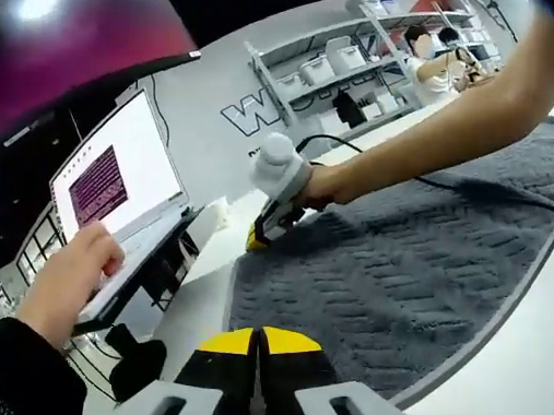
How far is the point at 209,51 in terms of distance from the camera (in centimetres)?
242.1

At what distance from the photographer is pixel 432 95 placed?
118.1cm

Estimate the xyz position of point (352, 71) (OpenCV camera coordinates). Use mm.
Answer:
(785, -1381, 1970)

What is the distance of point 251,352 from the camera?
0.089 m

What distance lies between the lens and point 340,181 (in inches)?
11.02

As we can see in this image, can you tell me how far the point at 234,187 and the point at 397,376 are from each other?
109.37 inches

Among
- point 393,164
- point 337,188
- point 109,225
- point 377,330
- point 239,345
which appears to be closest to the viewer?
point 239,345

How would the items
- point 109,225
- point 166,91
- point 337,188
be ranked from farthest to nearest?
point 166,91 → point 109,225 → point 337,188

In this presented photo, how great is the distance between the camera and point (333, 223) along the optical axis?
0.332 meters

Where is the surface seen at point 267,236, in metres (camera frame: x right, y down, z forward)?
(-0.015, 0.043, 0.346)

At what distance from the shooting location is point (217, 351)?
0.080 m

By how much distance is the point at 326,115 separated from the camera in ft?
7.791

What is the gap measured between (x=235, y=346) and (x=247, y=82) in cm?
297.7

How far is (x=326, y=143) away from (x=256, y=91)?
132.7 cm

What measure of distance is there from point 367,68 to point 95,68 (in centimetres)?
243.6

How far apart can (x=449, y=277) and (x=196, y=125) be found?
2873 mm

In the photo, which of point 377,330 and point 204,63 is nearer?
point 377,330

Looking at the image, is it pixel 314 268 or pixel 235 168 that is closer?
pixel 314 268

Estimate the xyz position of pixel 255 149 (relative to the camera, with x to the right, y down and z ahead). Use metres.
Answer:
(-0.256, -0.712, 2.749)

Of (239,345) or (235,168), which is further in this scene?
(235,168)

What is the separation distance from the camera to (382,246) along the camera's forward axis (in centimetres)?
22.2

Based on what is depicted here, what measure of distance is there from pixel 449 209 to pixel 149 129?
44.0 cm

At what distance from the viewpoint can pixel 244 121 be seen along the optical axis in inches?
104.82
